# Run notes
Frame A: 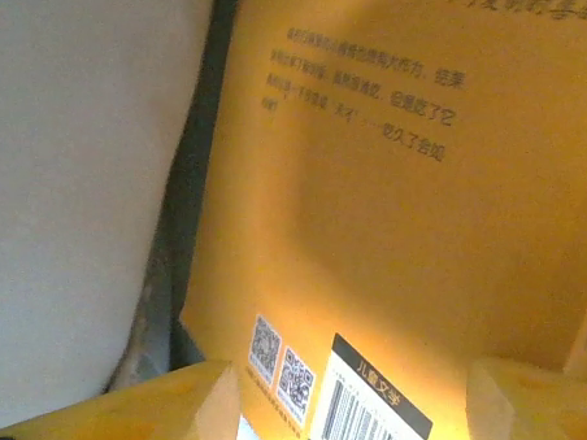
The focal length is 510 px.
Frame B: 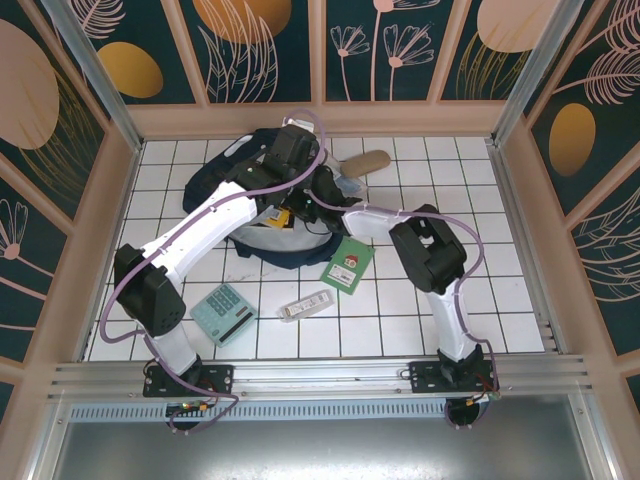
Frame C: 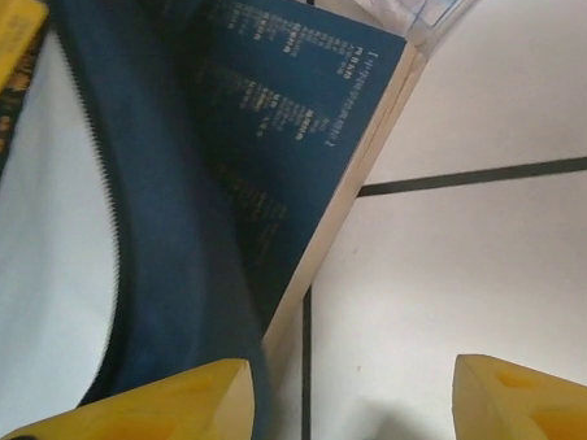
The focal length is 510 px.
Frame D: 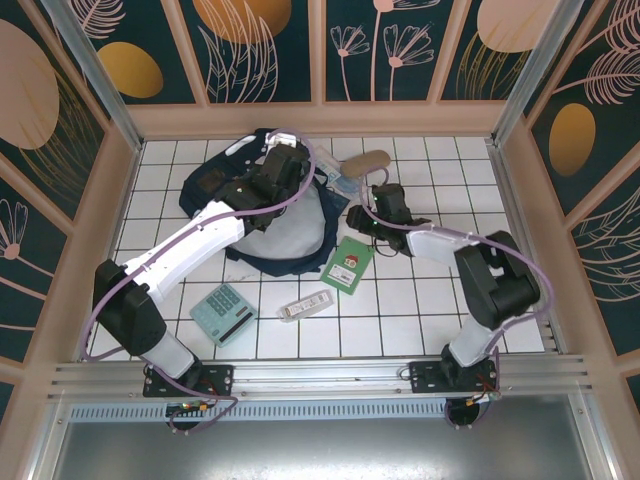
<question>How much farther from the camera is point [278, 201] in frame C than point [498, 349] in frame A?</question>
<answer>0.089 m</answer>
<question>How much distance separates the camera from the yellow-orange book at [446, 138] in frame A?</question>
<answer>0.096 m</answer>
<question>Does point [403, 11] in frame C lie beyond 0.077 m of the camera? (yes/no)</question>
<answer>yes</answer>
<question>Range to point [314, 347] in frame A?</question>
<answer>0.129 m</answer>
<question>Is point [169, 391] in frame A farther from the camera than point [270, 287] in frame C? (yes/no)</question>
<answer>no</answer>
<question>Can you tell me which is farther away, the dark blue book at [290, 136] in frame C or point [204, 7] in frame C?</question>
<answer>point [204, 7] in frame C</answer>
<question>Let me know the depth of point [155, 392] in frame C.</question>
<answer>0.079 m</answer>
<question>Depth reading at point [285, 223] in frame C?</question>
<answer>0.174 m</answer>
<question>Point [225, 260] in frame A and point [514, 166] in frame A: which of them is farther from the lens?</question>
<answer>point [225, 260] in frame A</answer>
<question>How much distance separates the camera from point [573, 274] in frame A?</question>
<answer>0.077 m</answer>
